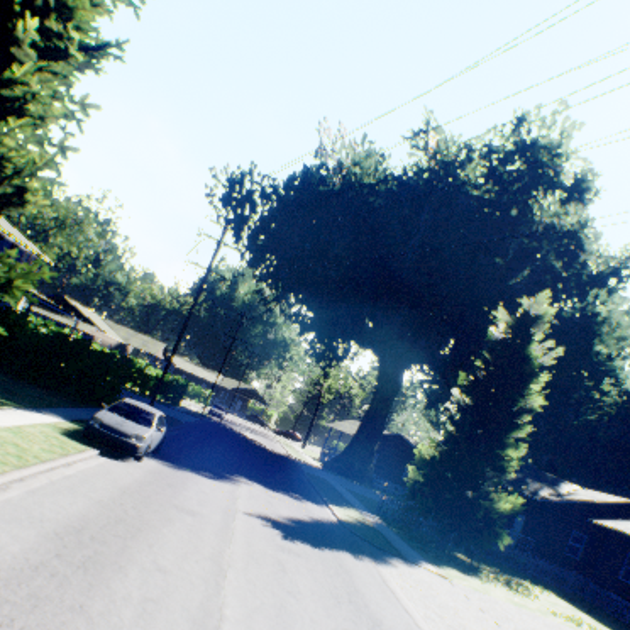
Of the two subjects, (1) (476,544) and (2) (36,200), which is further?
(1) (476,544)

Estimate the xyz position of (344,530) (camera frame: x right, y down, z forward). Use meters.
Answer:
(1.13, 8.23, 19.41)

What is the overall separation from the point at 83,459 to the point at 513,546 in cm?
2774

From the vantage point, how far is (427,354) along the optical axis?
166 ft

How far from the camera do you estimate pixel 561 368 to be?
53.5 meters

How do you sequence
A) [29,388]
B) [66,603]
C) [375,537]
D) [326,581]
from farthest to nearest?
[29,388] > [375,537] > [326,581] > [66,603]

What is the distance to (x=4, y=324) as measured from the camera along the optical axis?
2735cm

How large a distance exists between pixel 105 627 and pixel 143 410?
12.8 metres

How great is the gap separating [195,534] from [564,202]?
5238 cm

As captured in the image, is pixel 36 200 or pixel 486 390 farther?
pixel 486 390

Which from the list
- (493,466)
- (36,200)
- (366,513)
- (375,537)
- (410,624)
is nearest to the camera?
(410,624)

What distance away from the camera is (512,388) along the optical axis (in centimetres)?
2636

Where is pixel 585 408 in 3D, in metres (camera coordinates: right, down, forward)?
(30.11, 10.83, 59.58)

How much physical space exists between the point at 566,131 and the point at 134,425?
51870 millimetres

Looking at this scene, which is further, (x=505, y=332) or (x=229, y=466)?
(x=505, y=332)

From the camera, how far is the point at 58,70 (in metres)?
15.3

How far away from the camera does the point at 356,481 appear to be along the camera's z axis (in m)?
52.3

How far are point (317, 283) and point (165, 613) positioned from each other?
40.7 metres

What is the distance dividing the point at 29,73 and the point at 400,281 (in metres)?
36.9

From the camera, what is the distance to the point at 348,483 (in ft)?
149

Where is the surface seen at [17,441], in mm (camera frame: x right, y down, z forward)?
(-7190, 3114, 12729)

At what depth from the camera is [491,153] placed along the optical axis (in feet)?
187

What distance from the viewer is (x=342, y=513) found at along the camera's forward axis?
2339 cm
